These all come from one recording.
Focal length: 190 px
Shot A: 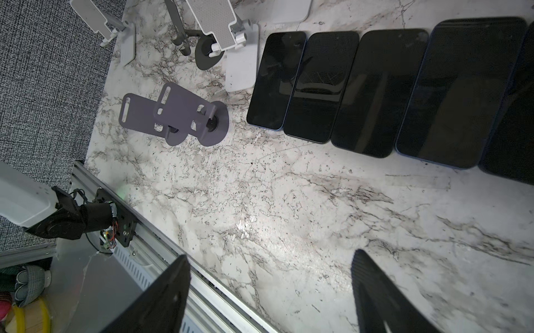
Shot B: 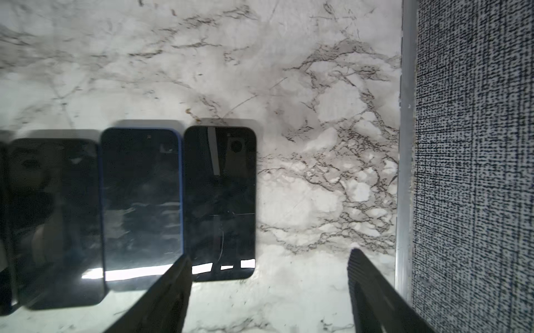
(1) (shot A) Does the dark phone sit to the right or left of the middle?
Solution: Right
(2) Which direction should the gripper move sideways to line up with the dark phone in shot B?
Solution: Left
